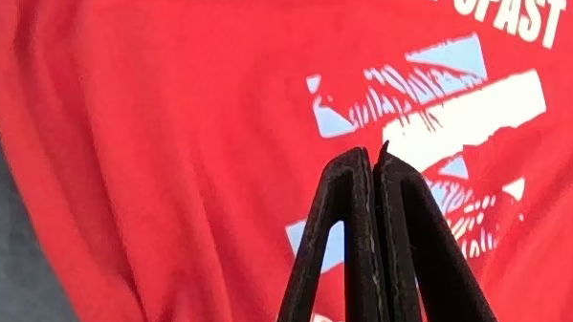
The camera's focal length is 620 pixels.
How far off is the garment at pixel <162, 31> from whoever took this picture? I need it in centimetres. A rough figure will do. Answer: About 22 centimetres from the camera.
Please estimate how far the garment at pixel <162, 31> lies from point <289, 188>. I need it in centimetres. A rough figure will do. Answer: It's about 7 centimetres.
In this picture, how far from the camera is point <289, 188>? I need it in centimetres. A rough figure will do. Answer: Looks like 24 centimetres.
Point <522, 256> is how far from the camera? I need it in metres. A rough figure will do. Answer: About 0.30 metres from the camera.
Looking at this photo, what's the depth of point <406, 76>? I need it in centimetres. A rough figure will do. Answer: It's 27 centimetres away.
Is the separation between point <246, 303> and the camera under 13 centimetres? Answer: No
